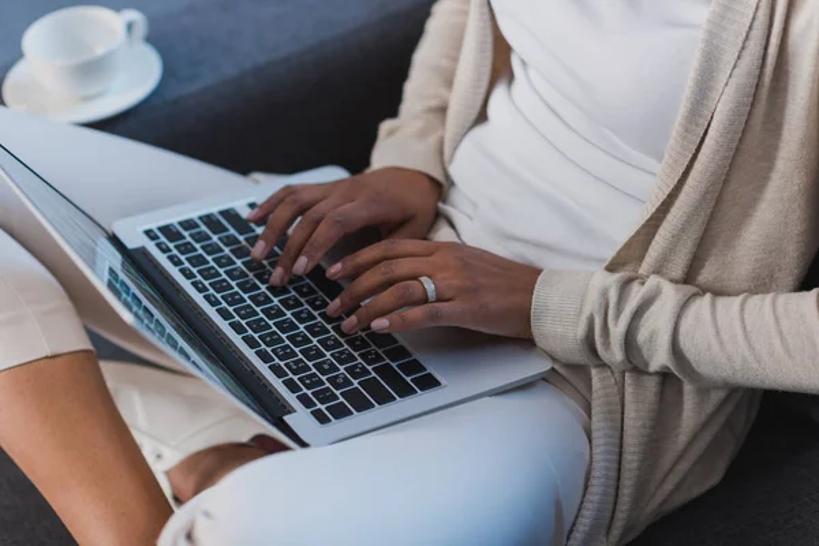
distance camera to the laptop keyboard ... 131 centimetres
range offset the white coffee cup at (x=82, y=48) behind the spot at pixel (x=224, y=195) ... 22 centimetres
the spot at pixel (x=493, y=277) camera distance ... 129 centimetres
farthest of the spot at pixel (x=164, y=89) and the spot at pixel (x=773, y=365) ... the spot at pixel (x=164, y=89)
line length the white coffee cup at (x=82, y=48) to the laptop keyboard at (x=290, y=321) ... 48 centimetres
